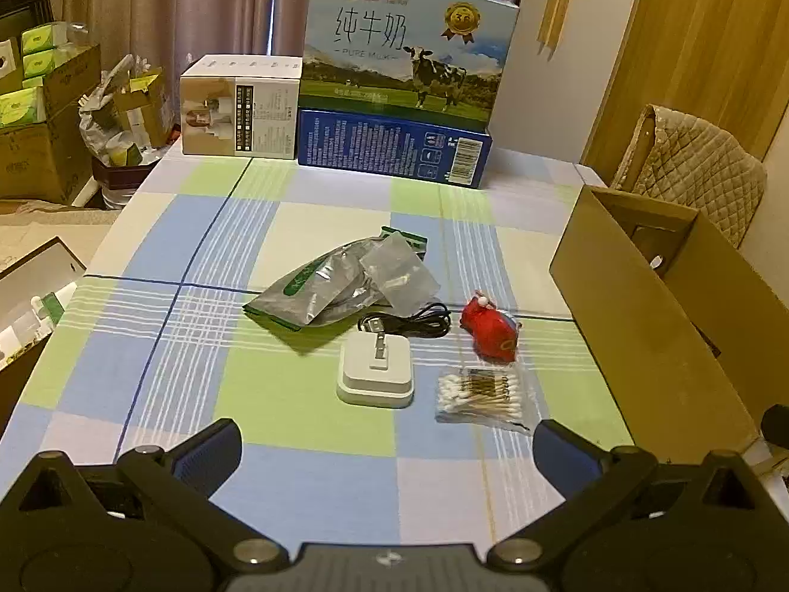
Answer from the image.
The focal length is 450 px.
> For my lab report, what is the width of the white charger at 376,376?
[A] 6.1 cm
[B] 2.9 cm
A
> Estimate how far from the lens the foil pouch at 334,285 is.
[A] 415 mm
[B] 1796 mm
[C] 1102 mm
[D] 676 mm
A
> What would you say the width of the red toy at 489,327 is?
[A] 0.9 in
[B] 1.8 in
B
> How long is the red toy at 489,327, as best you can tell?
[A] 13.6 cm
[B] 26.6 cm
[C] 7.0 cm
C
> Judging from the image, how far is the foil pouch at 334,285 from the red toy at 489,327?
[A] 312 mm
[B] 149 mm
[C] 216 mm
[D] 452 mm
B
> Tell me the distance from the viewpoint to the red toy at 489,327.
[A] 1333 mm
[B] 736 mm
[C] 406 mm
C
